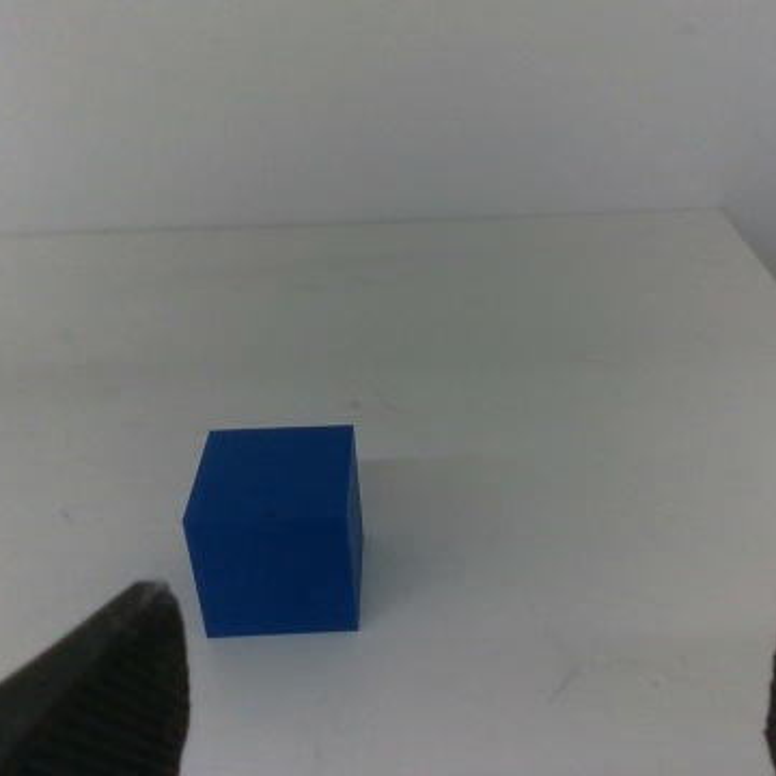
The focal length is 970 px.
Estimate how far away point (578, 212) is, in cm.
63.4
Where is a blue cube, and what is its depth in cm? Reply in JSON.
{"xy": [270, 524], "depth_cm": 29.6}
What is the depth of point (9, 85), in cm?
58.5
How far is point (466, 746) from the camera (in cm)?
28.3
